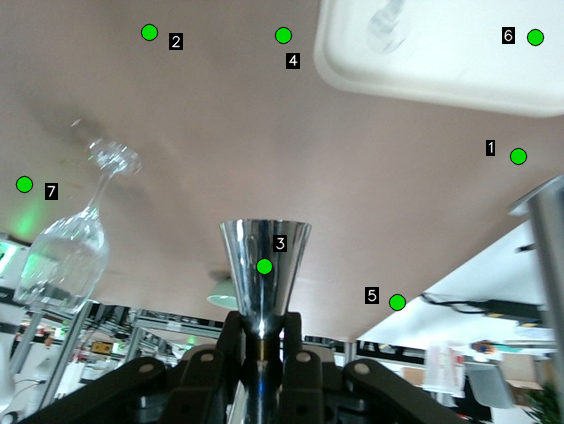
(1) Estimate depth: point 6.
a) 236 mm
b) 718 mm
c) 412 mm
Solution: a)
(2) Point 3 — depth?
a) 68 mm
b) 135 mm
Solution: b)
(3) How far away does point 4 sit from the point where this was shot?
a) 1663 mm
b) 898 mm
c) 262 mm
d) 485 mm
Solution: c)
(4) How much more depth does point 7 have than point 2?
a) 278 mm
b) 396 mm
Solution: a)
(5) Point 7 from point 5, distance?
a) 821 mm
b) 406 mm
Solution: a)
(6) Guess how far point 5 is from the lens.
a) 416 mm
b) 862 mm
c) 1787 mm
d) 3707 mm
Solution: b)
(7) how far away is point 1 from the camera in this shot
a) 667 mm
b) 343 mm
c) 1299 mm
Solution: b)
